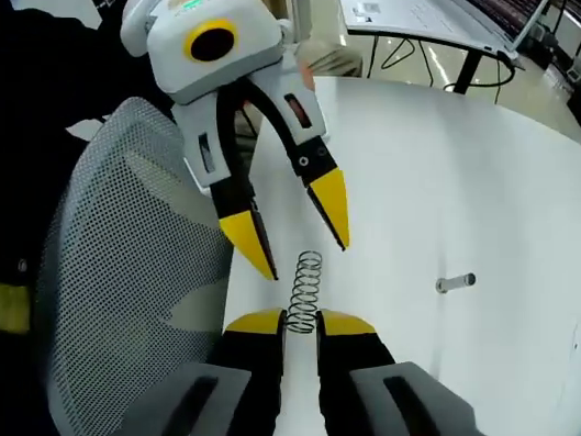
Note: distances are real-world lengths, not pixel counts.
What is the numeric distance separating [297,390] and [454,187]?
303 millimetres

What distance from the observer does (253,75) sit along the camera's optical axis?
0.112m

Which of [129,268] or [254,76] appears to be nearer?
[254,76]

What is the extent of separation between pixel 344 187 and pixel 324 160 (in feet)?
0.064

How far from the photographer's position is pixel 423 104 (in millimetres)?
303

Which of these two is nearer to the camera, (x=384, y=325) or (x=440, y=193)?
(x=384, y=325)

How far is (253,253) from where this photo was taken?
0.461 ft

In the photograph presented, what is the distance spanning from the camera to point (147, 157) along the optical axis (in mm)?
181

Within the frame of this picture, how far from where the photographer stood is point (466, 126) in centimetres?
27.9

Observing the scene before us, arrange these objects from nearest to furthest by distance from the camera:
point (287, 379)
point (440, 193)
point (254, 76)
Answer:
1. point (254, 76)
2. point (287, 379)
3. point (440, 193)

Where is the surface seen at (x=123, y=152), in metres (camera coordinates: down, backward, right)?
(-0.056, -0.159, -0.146)

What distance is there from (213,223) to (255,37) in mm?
214

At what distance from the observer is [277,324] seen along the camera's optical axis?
93mm

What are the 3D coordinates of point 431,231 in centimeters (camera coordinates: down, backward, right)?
(1.6, -23.1, 16.0)

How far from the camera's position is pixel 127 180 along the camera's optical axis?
0.169 m

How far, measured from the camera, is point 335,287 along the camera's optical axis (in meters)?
0.226

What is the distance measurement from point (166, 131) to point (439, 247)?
31.3 centimetres
